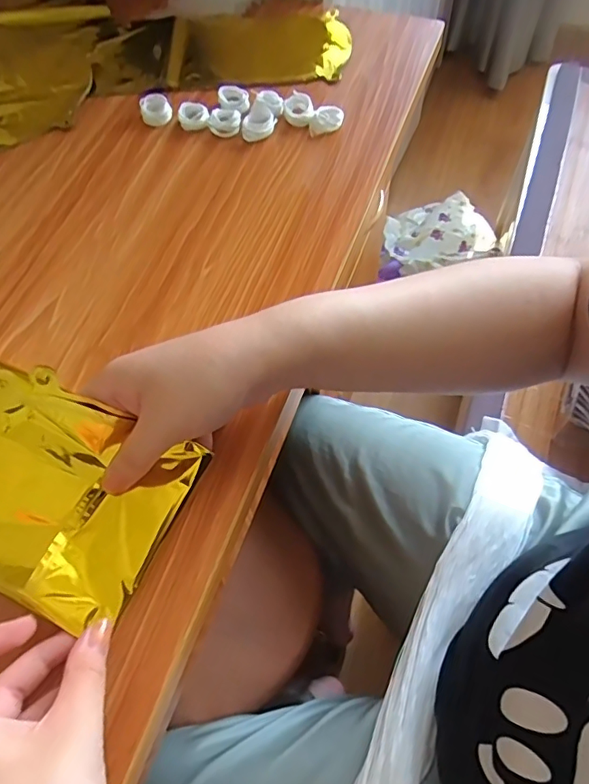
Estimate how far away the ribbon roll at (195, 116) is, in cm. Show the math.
Edge pixels: (177, 115), (209, 115)
Real size ≈ 3.0 cm
Size in the image = 209 - 177 = 32 px
Focal length ≈ 530 px
Depth = focal length × real size / size in the image = 530 × 3.0 / 32 = 49.7 cm
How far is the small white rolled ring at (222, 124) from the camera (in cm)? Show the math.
Edge pixels: (207, 122), (241, 122)
Real size ≈ 3.1 cm
Size in the image = 241 - 207 = 34 px
Depth = focal length × real size / size in the image = 530 × 3.1 / 34 = 48.3 cm
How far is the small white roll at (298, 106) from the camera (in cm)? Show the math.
Edge pixels: (295, 90), (295, 127)
Real size ≈ 3.4 cm
Size in the image = 127 - 90 = 37 px
Depth = focal length × real size / size in the image = 530 × 3.4 / 37 = 48.7 cm
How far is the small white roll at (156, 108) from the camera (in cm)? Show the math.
Edge pixels: (155, 92), (155, 127)
Real size ≈ 3.3 cm
Size in the image = 127 - 92 = 35 px
Depth = focal length × real size / size in the image = 530 × 3.3 / 35 = 50.0 cm
